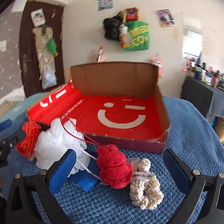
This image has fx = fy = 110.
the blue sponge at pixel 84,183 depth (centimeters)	12.5
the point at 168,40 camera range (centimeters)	94.5
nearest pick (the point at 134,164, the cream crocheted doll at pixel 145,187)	cream crocheted doll at pixel 145,187
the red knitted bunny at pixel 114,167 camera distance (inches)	4.8
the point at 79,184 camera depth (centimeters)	12.2
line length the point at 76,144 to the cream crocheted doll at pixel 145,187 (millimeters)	116
